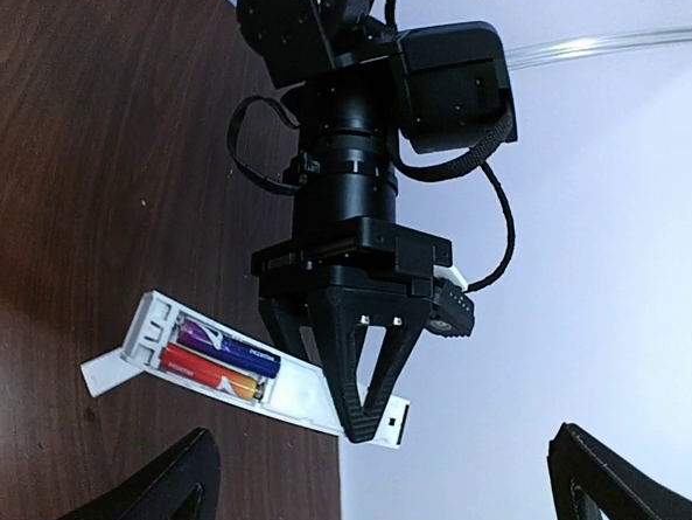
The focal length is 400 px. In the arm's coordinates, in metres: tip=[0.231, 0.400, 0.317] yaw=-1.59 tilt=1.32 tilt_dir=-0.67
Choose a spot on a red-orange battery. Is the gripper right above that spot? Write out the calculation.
Red-orange battery: pixel (177, 359)
Spot straight below the gripper: (19, 392)
Offset right in the picture ≈ -0.005 m, ignoring height (the point only appears right of the landing spot because of the viewpoint)
Offset up in the picture ≈ 0.029 m
Picture right, in the arm's axes = (cos(yaw), sin(yaw)) = (cos(-1.59), sin(-1.59)) = (-0.019, -1.000)
Picture up, in the arm's axes = (-sin(yaw), cos(yaw)) = (1.000, -0.019)
Move = offset right × picture right + offset up × picture up = -0.005 × (-0.019, -1.000) + 0.029 × (1.000, -0.019) = (0.029, 0.004) m
Target = tip + move = (0.231, 0.400) + (0.029, 0.004) = (0.260, 0.404) m
Length of the move = √(0.029² + 0.004²) = 0.029 m
Lined up (within 0.02 m)? 0.029 ≥ 0.02, so no
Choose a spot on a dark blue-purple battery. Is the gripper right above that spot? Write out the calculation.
Dark blue-purple battery: pixel (237, 353)
Spot straight below the gripper: (19, 392)
Offset right in the picture ≈ 0.014 m
Offset up in the picture ≈ 0.035 m
Picture right, in the arm's axes = (cos(yaw), sin(yaw)) = (cos(-1.59), sin(-1.59)) = (-0.019, -1.000)
Picture up, in the arm's axes = (-sin(yaw), cos(yaw)) = (1.000, -0.019)
Move = offset right × picture right + offset up × picture up = 0.014 × (-0.019, -1.000) + 0.035 × (1.000, -0.019) = (0.035, -0.015) m
Target = tip + move = (0.231, 0.400) + (0.035, -0.015) = (0.266, 0.385) m
Length of the move = √(0.035² + (-0.015)²) = 0.038 m
Lined up (within 0.02 m)? 0.038 ≥ 0.02, so no
